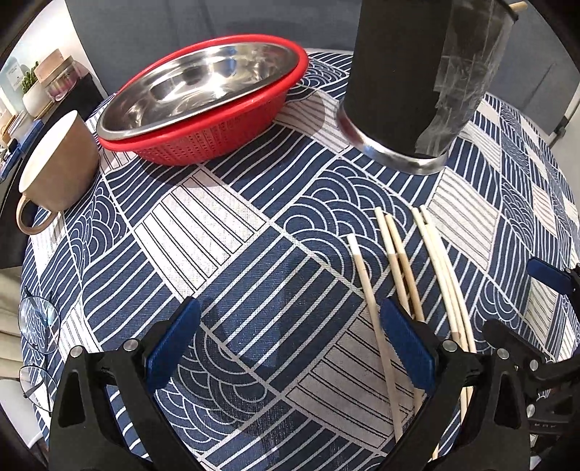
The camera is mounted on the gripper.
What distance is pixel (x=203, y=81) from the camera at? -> Looks like 17 cm.
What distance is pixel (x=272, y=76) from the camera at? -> Looks like 11 cm.
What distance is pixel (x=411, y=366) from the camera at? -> Looks like 7 cm.
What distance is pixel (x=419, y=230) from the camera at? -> Looks like 13 cm.
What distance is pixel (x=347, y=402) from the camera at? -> Looks like 10 cm.
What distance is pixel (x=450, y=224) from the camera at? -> Looks like 14 cm.
